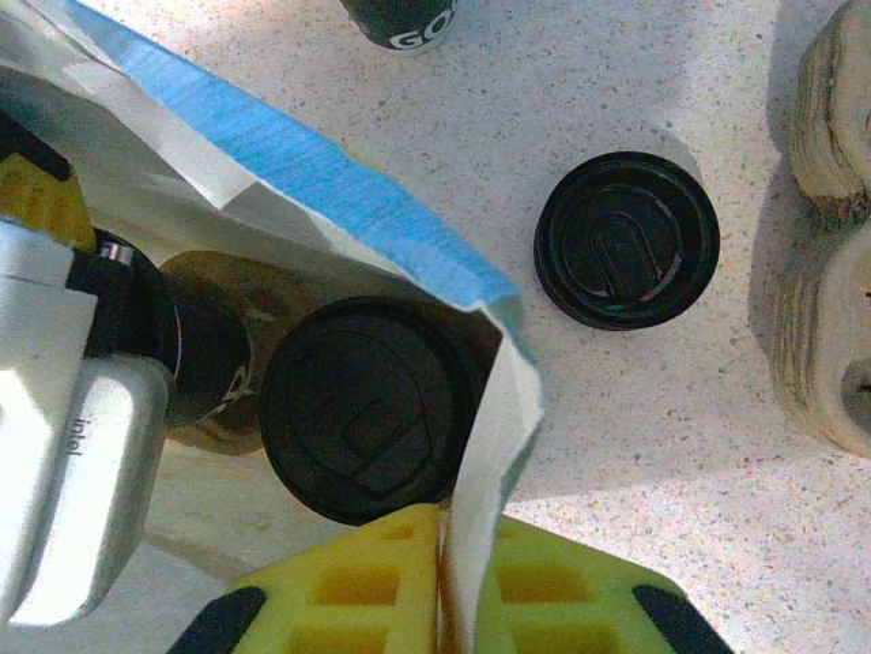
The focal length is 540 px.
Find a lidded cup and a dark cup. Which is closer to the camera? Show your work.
Lidded cup: at (361, 410), depth ~ 19.7 cm
Dark cup: at (402, 21), depth ~ 28.4 cm
Depths: 19.7 < 28.4
Answer: lidded cup
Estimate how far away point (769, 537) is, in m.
0.291
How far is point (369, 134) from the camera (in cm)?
33.0
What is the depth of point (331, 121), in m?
0.333
